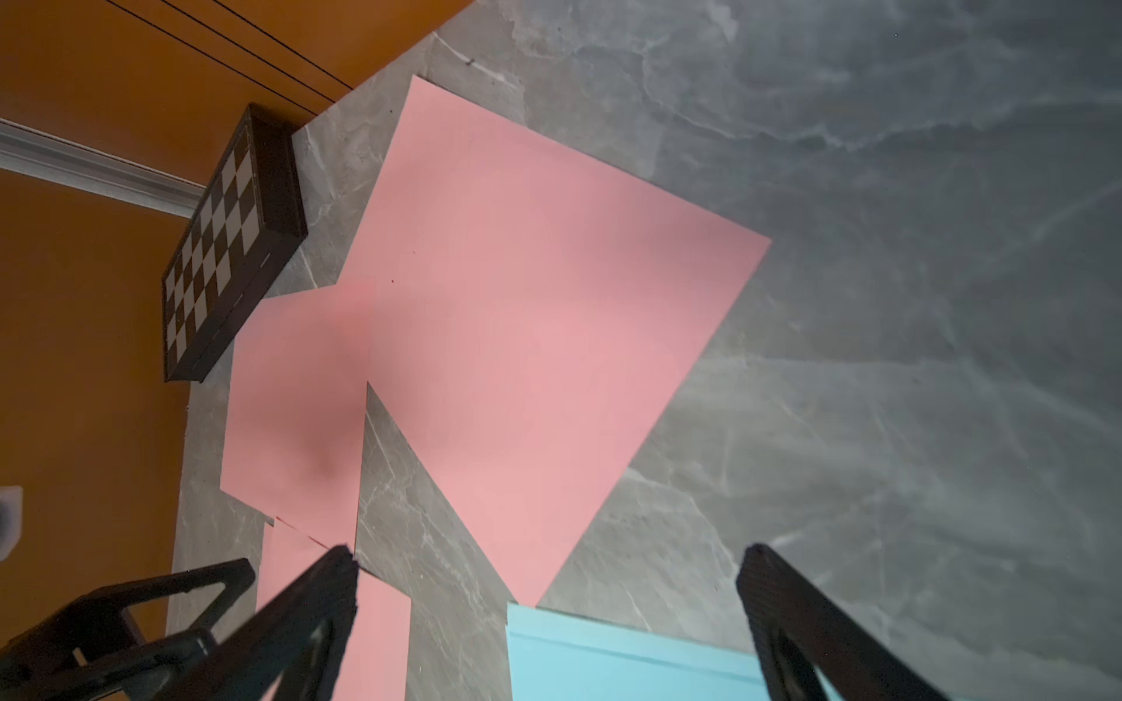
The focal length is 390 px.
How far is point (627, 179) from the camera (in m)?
0.20
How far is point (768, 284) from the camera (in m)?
0.16
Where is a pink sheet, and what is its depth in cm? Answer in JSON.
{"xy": [301, 346], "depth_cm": 38.8}
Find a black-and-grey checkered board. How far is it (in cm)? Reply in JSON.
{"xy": [224, 229], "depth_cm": 43.5}
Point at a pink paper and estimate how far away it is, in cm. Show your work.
Location: (558, 283)
Endpoints: (440, 487), (592, 159)
Size in pixels = √((592 − 440)² + (487 − 159)²) = 362 px
True size ≈ 21.2 cm
Depth = focal length × true size / size in pixels = 390 × 21.2 / 362 = 22.8 cm
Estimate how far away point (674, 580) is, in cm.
17.2
